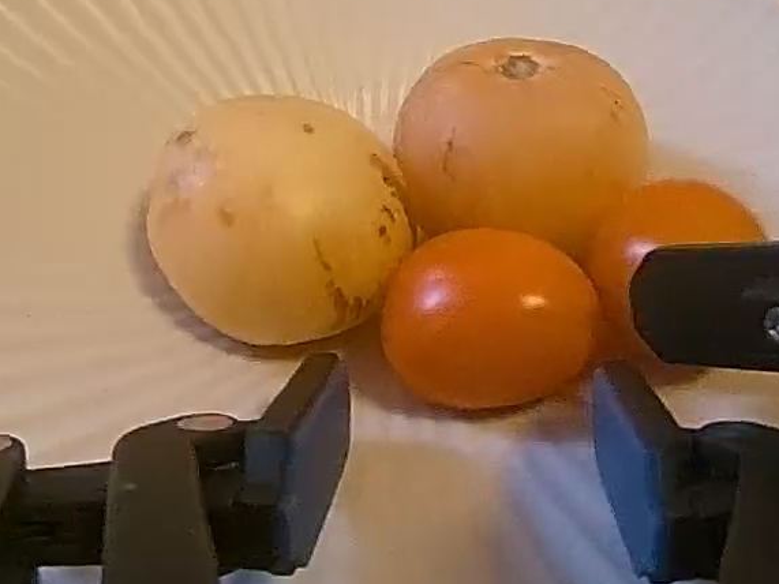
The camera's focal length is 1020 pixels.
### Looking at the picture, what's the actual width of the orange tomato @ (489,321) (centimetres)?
around 3.8 cm

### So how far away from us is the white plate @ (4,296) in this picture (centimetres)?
around 16.6 cm

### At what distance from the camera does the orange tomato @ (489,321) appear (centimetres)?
around 17.2 cm

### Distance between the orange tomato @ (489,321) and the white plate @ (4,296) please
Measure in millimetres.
around 86 mm

